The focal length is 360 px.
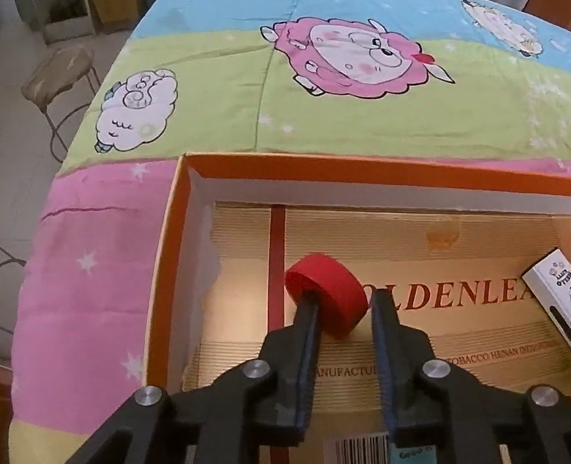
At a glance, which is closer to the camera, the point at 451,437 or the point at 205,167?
the point at 451,437

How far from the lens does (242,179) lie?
0.142 metres

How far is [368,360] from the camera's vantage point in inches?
4.85

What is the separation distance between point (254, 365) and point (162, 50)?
0.229 metres

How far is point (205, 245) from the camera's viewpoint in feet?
0.482

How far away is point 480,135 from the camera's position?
0.189m

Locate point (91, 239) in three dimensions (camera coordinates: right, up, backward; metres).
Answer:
(-0.091, -0.005, -0.148)

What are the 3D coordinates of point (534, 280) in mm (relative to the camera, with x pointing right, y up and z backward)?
(110, -24, -131)

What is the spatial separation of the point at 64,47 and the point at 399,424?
1917 mm

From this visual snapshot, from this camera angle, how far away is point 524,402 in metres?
0.060

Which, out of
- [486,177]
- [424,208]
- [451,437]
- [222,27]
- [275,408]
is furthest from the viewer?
[222,27]

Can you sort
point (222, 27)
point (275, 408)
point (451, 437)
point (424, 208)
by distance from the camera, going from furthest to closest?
1. point (222, 27)
2. point (424, 208)
3. point (275, 408)
4. point (451, 437)

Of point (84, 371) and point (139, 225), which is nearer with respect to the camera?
point (84, 371)

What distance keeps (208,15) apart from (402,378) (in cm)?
28.8

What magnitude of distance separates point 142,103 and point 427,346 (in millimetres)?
197

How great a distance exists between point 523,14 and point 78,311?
522 millimetres

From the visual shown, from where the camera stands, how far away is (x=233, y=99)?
196mm

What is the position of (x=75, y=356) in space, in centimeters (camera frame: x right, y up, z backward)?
(-8.9, -5.2, -12.3)

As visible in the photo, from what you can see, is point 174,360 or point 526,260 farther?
point 526,260

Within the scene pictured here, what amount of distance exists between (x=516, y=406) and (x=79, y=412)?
148mm

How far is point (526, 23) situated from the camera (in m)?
0.294

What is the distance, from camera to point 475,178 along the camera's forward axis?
136mm

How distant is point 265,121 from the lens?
0.187 m
